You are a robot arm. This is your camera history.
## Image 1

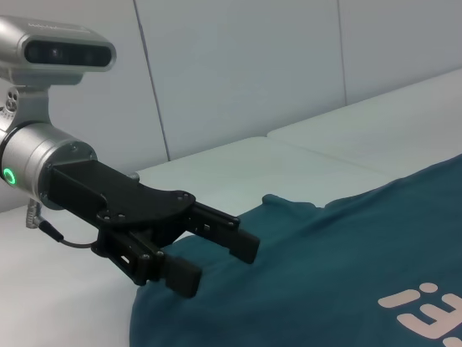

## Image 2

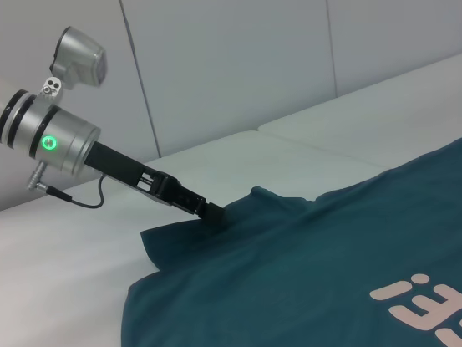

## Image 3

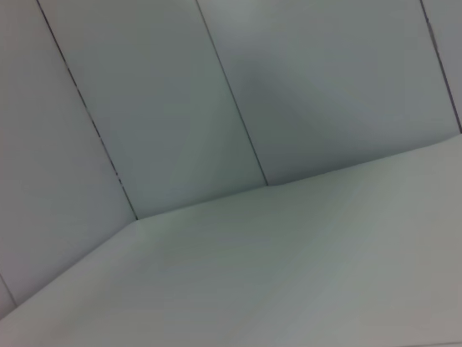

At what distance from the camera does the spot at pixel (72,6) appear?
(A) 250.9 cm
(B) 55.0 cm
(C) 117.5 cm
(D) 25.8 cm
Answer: (C) 117.5 cm
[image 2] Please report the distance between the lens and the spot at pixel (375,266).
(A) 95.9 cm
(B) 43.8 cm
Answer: (B) 43.8 cm
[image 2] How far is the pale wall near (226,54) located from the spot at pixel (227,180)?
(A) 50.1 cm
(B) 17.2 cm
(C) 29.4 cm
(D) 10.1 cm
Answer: (C) 29.4 cm
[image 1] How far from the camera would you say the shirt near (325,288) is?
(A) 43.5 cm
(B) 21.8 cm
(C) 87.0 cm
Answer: (A) 43.5 cm
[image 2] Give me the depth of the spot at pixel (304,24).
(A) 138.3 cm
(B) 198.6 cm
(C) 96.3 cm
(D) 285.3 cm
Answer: (C) 96.3 cm
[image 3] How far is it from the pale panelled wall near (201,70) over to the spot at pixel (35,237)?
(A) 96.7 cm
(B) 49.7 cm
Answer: (B) 49.7 cm
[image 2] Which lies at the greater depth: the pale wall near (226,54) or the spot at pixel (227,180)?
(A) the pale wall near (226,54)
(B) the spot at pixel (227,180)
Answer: (A) the pale wall near (226,54)
